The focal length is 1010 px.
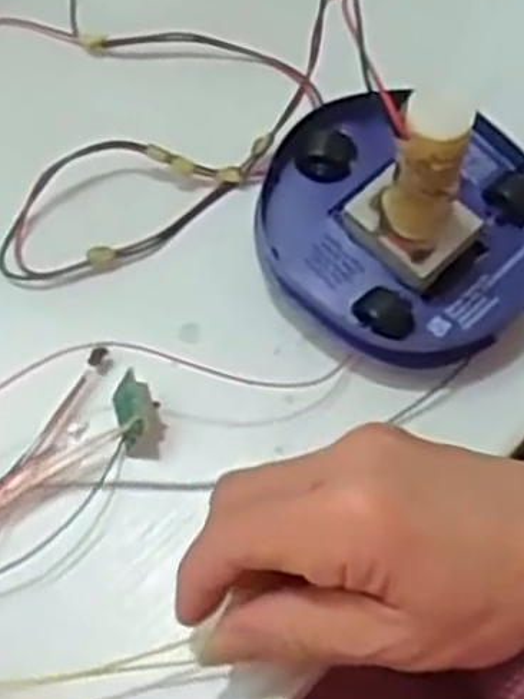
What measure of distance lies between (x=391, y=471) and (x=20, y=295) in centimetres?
17.7

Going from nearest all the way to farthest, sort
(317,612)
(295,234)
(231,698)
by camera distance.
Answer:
(317,612), (231,698), (295,234)

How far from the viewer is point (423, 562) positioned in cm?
27.8

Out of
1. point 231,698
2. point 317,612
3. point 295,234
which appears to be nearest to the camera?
point 317,612

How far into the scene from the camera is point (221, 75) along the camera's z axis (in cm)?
44.2

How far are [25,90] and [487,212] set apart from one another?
0.208 metres

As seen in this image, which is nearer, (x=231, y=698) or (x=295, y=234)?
(x=231, y=698)

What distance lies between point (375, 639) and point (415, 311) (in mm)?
122

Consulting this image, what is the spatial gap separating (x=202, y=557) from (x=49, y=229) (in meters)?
0.166

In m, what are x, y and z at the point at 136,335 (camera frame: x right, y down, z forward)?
(-0.048, -0.006, 0.390)

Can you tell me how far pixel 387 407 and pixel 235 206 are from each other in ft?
0.334

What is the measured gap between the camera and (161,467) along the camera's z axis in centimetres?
37.0

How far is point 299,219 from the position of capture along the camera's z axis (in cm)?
38.7

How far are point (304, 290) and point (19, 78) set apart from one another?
0.172 meters

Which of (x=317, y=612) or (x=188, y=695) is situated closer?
(x=317, y=612)

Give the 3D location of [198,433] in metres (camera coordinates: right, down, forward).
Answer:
(-0.023, 0.030, 0.375)

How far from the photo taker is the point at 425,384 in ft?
1.235

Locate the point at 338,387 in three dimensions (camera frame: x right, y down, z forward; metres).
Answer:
(0.028, 0.013, 0.378)

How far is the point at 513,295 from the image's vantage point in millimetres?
374

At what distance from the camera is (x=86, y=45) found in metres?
0.448

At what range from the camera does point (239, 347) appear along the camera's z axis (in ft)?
1.270

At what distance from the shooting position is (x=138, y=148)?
1.345ft

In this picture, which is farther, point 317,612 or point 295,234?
point 295,234
